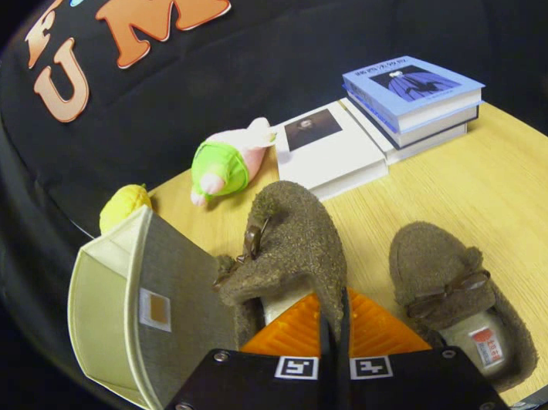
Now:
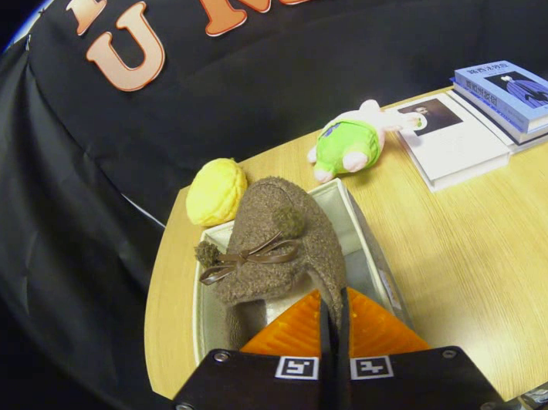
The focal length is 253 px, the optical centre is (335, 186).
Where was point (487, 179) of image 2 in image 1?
[356, 193]
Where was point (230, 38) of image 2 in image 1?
[138, 68]
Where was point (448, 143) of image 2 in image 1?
[315, 156]
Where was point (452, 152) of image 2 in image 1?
[315, 165]
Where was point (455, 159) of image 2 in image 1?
[316, 173]
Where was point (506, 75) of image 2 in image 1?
[397, 71]
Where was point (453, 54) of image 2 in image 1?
[357, 57]
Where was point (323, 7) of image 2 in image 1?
[220, 27]
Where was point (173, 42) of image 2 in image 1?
[94, 76]
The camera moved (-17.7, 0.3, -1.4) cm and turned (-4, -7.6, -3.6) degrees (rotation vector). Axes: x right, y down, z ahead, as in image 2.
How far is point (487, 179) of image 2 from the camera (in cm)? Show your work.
Same point in image 1: (356, 193)
Lens distortion: too large to triangulate
Depth ≈ 37.4 cm
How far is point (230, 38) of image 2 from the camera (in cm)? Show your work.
Same point in image 1: (138, 68)
Lens distortion: too large to triangulate
Depth ≈ 51.4 cm
